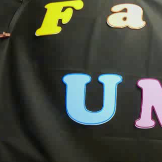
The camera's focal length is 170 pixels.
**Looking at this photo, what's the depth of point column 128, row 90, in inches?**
34.3 in

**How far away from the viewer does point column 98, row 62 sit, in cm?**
94.3 cm

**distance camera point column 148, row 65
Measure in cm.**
86.4 cm

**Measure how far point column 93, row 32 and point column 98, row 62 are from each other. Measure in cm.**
22.7 cm

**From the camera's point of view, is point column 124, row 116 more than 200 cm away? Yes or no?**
no

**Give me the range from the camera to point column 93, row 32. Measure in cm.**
99.1 cm

